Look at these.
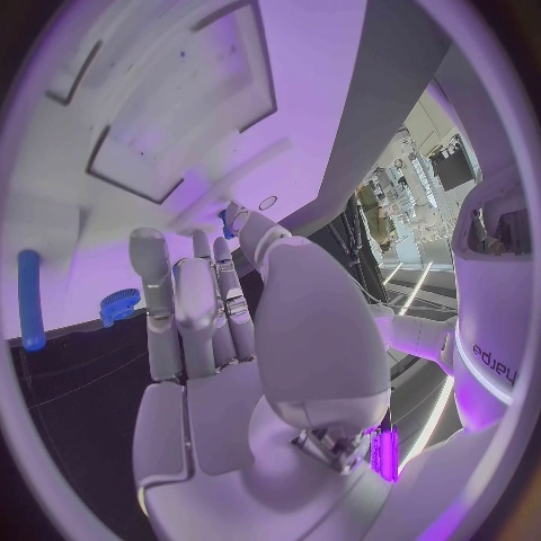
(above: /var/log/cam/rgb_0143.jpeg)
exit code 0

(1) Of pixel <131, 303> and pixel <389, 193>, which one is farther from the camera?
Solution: Pixel <389, 193>
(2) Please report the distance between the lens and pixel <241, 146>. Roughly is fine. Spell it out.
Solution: Eight centimetres
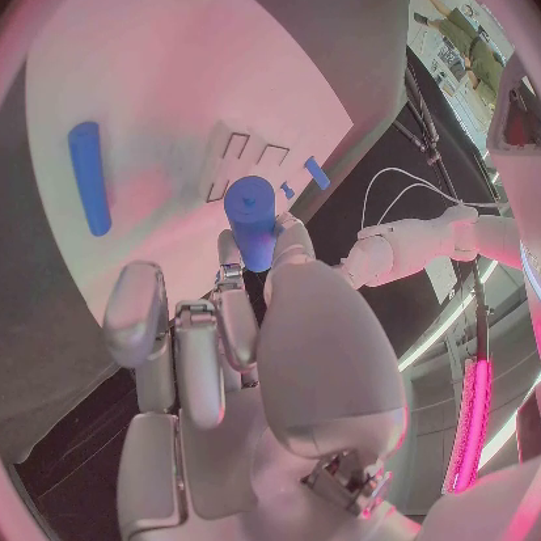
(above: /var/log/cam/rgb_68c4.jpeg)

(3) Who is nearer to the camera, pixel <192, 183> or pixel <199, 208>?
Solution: Pixel <192, 183>
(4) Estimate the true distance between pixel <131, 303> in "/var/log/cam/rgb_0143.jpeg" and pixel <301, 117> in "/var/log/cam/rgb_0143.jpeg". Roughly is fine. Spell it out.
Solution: Twenty-five centimetres
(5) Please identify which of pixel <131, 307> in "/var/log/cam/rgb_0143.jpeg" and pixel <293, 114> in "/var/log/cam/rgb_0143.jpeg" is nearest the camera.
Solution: Pixel <293, 114> in "/var/log/cam/rgb_0143.jpeg"
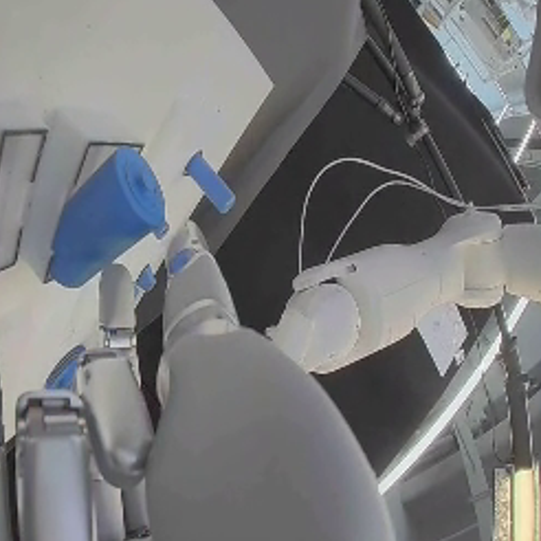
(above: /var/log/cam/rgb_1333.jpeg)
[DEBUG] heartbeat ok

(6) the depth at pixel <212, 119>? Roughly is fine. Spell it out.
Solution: Twenty-two centimetres
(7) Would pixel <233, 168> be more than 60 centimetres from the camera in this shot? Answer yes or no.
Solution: No
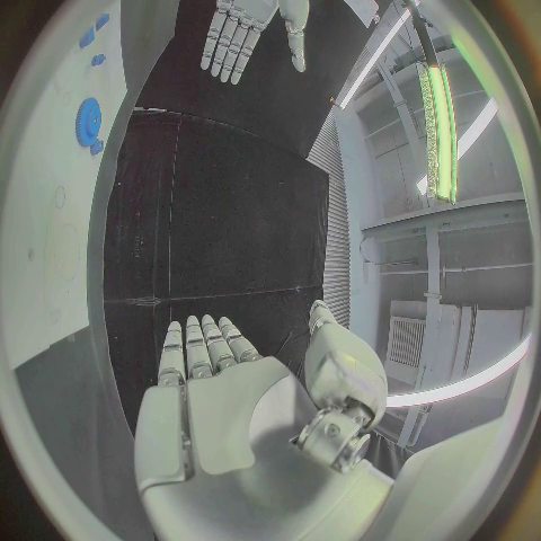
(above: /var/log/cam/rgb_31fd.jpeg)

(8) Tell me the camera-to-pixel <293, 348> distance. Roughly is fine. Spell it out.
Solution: One hundred one centimetres
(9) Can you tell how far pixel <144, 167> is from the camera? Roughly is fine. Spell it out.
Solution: Fifty-six centimetres
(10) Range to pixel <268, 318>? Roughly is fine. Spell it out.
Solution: Ninety-three centimetres
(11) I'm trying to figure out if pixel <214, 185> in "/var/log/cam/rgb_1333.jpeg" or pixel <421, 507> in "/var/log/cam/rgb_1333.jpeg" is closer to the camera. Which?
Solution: Pixel <214, 185> in "/var/log/cam/rgb_1333.jpeg"
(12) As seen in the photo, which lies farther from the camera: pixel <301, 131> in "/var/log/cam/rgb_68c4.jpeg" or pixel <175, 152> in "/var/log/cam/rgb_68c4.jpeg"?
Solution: Pixel <301, 131> in "/var/log/cam/rgb_68c4.jpeg"
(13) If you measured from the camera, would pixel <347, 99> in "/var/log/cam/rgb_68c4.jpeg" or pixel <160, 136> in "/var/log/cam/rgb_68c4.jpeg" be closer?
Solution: Pixel <160, 136> in "/var/log/cam/rgb_68c4.jpeg"
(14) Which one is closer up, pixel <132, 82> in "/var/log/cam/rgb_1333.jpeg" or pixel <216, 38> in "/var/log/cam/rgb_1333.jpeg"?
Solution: Pixel <132, 82> in "/var/log/cam/rgb_1333.jpeg"
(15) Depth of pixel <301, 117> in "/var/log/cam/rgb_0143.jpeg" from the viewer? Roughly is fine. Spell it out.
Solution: Eight centimetres
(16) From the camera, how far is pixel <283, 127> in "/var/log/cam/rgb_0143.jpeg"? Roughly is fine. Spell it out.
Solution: Eight centimetres
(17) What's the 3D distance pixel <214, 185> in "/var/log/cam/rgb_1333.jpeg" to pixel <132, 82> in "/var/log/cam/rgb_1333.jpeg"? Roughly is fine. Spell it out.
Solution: Ten centimetres
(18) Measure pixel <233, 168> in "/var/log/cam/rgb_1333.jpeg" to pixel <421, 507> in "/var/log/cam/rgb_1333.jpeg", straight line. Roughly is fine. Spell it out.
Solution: Three hundred sixty-one centimetres
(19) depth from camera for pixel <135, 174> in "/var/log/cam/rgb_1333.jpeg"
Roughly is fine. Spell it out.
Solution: Eleven centimetres
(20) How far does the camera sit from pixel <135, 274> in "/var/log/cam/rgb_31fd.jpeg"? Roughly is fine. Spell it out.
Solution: Fifty-eight centimetres
